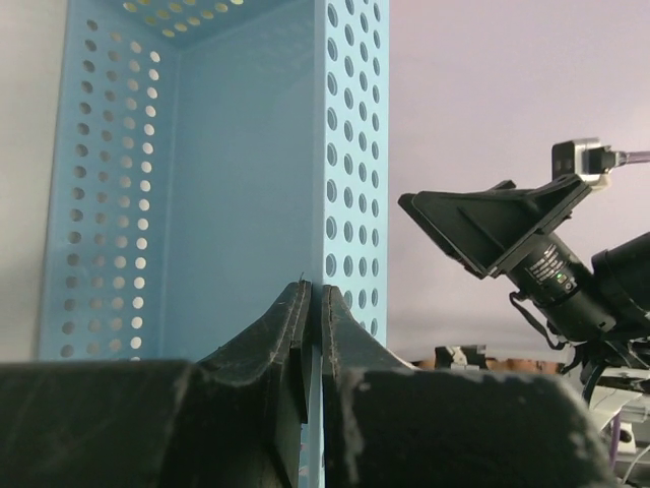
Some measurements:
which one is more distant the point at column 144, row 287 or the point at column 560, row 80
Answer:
The point at column 560, row 80
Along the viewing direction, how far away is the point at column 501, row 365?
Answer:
78.1 cm
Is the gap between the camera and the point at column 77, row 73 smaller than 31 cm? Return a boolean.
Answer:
True
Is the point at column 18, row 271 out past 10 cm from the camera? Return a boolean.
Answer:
True
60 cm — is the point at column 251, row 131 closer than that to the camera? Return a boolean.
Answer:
True
